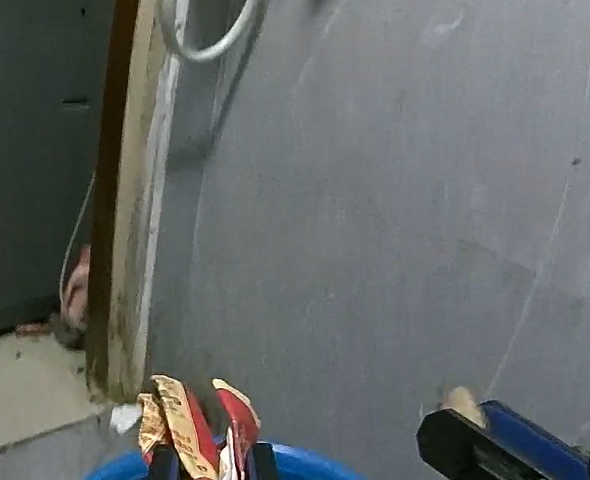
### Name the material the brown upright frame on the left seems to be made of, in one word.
Wood

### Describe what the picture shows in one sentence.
A crumpled red and gold wrapper is held up over a rounded blue object, in front of a plain grey surface with a worn door frame to the left.

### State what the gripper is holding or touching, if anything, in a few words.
A crumpled red and gold wrapper

### Give me the depth of the crumpled red wrapper at pixel (197, 452). No need to be exact.
11 cm

### how far away is pixel (116, 371) from the camera in this shot
No need to be exact.
93 cm

